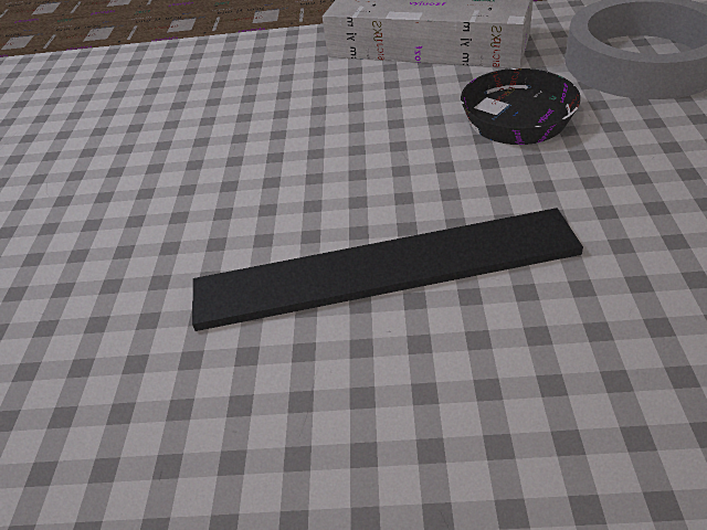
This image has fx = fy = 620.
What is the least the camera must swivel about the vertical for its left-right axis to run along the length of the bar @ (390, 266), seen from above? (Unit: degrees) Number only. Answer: 10
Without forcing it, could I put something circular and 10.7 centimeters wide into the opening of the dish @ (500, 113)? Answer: No.
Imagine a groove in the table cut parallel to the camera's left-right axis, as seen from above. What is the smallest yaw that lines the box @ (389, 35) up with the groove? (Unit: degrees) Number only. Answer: 19
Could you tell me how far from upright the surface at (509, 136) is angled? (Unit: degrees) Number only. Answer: 21
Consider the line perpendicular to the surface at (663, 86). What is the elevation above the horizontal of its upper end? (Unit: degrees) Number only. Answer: 0
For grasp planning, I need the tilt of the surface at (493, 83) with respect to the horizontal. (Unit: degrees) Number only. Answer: 69
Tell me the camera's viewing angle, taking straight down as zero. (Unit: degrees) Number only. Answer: 46
